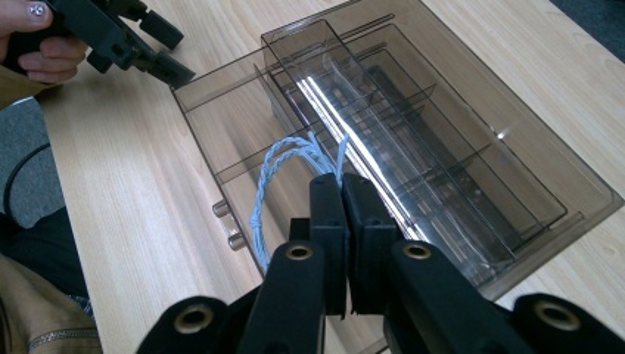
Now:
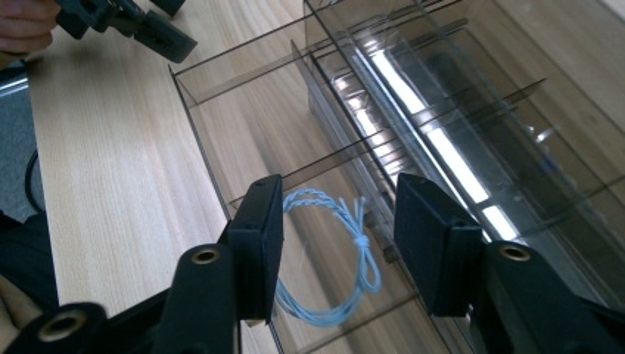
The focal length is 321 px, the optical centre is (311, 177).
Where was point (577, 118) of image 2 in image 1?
[457, 110]
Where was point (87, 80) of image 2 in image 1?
[91, 98]
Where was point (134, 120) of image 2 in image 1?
[133, 128]
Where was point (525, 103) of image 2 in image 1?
[427, 101]
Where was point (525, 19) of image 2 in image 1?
[418, 43]
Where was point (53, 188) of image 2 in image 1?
[70, 184]
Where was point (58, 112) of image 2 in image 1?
[68, 125]
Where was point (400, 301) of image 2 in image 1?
hidden
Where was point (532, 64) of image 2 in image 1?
[427, 73]
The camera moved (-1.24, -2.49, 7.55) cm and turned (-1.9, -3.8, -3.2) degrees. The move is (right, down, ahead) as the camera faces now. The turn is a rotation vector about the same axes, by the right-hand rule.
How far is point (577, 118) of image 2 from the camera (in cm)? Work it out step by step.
Match in image 1: (457, 110)
Lens distortion: small
Corrected for the turn = (457, 110) rotated by (1.9, 3.8, 3.2) degrees = (489, 106)
Parallax in x = 489 - 577 = -88 px
Pixels from centre = 489 - 311 = 178 px
Depth = (focal length · move right - pixels from centre · move ahead) / parallax = (321 · (-1.24) - 178 · 7.55) / (-88) = (-398.04 - 1343.9) / (-88) = -1741.94 / (-88) = 19.8 cm
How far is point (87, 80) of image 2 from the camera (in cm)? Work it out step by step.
Match in image 1: (91, 98)
Lens distortion: small
Corrected for the turn = (91, 98) rotated by (1.9, 3.8, 3.2) degrees = (124, 79)
Parallax in x = 124 - 87 = 37 px
Pixels from centre = 124 - 311 = -187 px
Depth = (focal length · move right - pixels from centre · move ahead) / parallax = (321 · (-1.24) - (-187) · 7.55) / 37 = (-398.04 - (-1411.85)) / 37 = 1013.81 / 37 = 27.4 cm
